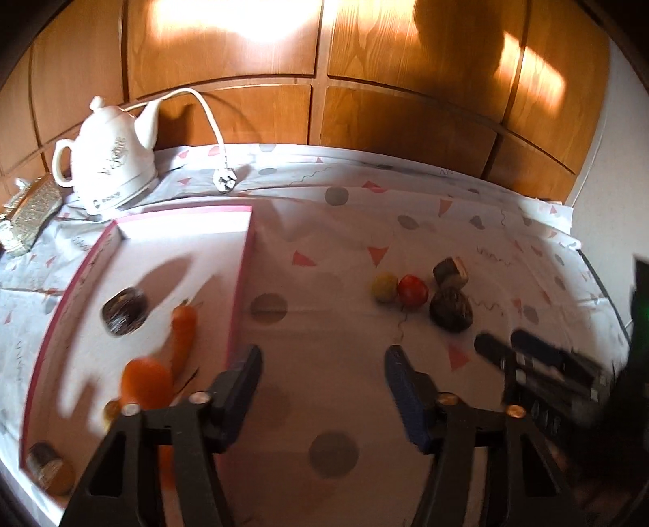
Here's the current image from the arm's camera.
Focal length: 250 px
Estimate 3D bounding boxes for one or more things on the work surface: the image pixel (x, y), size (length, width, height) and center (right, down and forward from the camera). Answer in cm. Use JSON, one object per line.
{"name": "red tomato", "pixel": [413, 292], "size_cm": [2.8, 2.3, 1.9], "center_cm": [7.7, 2.6, 21.1]}

